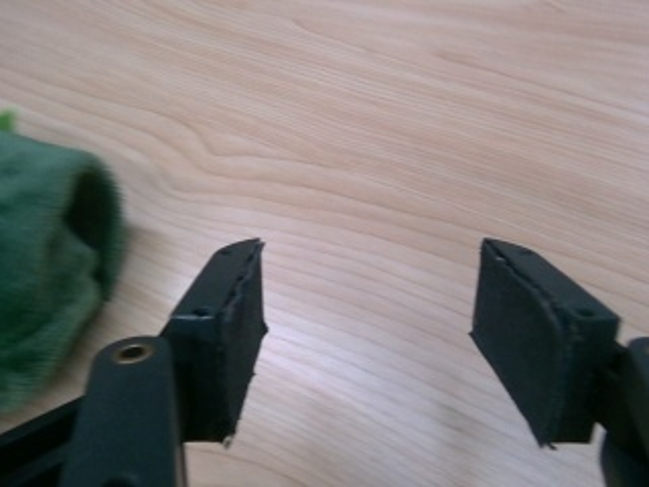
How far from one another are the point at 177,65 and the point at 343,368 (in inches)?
7.95

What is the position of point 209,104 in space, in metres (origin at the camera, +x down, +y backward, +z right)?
(-0.073, -0.231, -0.060)

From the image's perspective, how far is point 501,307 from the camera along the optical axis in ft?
0.295

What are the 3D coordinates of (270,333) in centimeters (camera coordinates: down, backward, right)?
(3.2, -15.6, -1.9)

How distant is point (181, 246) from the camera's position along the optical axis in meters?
0.183

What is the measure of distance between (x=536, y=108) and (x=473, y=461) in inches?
6.03

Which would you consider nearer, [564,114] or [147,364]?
[147,364]

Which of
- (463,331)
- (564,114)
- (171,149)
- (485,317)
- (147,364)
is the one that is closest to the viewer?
(147,364)

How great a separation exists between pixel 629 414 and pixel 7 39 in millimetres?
385

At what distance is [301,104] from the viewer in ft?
0.724

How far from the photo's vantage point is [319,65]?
0.236m

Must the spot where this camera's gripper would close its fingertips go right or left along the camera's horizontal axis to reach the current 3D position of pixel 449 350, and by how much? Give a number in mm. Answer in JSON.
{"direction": "right", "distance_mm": 30}

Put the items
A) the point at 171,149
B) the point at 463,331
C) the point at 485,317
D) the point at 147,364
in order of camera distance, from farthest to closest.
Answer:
1. the point at 171,149
2. the point at 463,331
3. the point at 485,317
4. the point at 147,364

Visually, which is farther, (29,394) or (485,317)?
(29,394)

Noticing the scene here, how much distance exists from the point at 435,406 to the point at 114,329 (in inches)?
4.65

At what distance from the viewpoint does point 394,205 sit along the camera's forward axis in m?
0.179

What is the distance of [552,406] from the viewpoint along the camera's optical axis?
0.238ft

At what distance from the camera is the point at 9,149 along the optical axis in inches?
5.88

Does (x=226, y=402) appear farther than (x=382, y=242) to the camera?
No

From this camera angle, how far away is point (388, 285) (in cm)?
16.0

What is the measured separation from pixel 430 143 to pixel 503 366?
0.126m

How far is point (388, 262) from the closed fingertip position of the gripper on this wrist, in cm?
5.5

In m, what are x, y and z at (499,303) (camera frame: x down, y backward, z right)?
(0.012, -0.090, 0.036)

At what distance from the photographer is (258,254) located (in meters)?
0.097

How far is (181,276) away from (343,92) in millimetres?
121

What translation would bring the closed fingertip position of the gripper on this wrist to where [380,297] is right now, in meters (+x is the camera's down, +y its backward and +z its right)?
(0.013, -0.045, 0.009)

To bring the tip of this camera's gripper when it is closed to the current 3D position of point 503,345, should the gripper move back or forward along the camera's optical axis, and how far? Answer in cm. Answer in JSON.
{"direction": "back", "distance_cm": 2.3}
